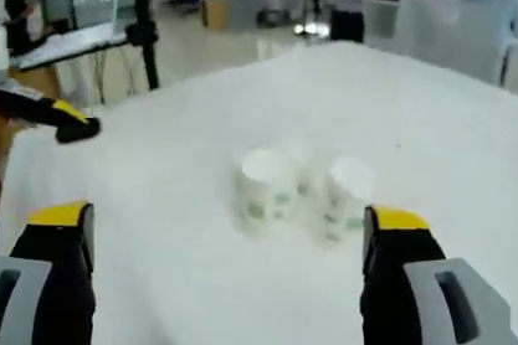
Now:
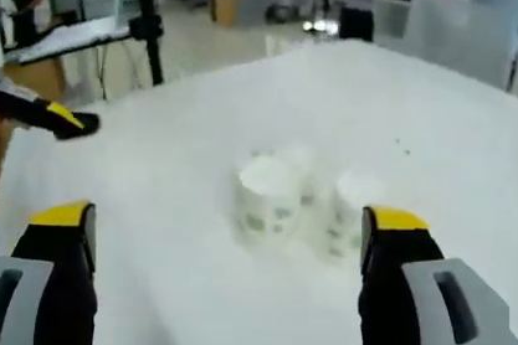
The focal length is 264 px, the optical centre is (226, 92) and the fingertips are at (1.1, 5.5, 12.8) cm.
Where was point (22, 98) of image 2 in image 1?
[28, 98]
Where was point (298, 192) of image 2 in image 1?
[295, 183]
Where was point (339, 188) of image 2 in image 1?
[334, 175]
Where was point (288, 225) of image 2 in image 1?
[287, 212]
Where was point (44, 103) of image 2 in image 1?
[49, 101]
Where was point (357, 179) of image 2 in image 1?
[350, 167]
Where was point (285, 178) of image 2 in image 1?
[282, 167]
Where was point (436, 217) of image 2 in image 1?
[430, 206]
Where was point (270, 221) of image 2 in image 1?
[270, 208]
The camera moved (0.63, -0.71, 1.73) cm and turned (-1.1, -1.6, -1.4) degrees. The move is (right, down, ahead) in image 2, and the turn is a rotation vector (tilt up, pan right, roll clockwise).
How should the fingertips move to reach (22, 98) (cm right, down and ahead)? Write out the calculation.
In image 1: (28, 98)
Lens distortion: too large to triangulate
Estimated depth ≈ 22.3 cm
Right of the camera ≈ -22.0 cm
Down from the camera ≈ 0.7 cm
Offset = (right, down, depth) - fingertips = (-22.0, 0.7, 22.3) - (1.1, 5.5, 12.8) = (-23.1, -4.8, 9.5) cm
Between the fingers? no
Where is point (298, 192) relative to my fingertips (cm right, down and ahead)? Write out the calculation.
In image 1: (295, 183)
Lens distortion: too large to triangulate
Estimated depth ≈ 20.5 cm
Right of the camera ≈ 6.1 cm
Down from the camera ≈ 8.5 cm
Offset = (right, down, depth) - fingertips = (6.1, 8.5, 20.5) - (1.1, 5.5, 12.8) = (5.0, 3.0, 7.7) cm
Between the fingers? no
